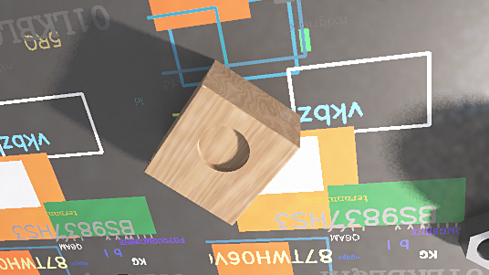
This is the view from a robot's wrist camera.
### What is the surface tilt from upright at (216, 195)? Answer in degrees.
90°

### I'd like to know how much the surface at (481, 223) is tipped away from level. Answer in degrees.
90°

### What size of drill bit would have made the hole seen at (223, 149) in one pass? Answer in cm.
2.6 cm

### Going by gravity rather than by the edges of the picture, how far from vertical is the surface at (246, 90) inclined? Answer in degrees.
0°

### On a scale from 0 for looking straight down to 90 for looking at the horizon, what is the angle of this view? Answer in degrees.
31°

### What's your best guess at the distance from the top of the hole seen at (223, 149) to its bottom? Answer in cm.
0.3 cm

